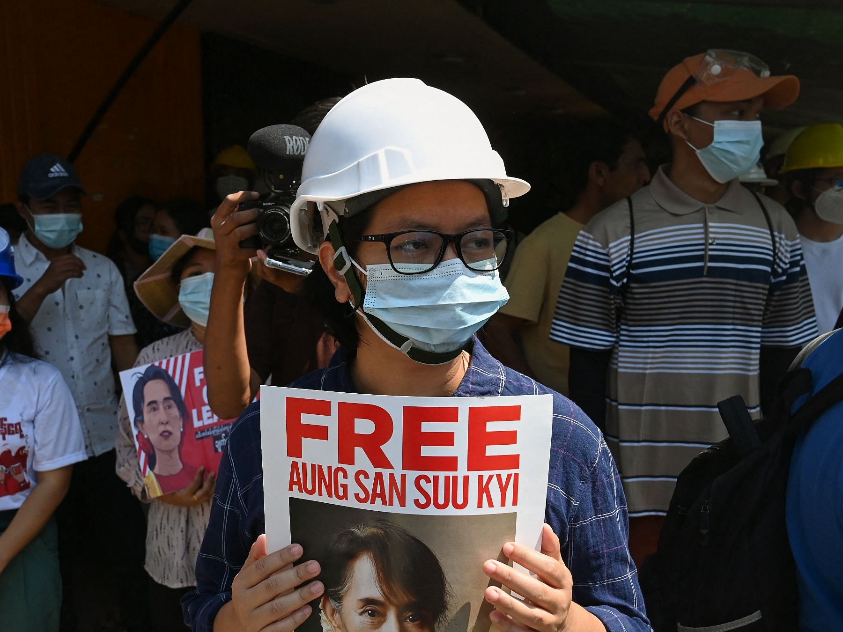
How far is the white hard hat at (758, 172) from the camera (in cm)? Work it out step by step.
Endpoints: (755, 163), (775, 185)
Real size ≈ 15.6 cm
Size in pixels = √((775 − 755)² + (185 − 163)²) = 30 px
Focal length ≈ 900 px
Distance = focal length × real size / size in pixels = 900 × 15.6 / 30 = 468.0 cm
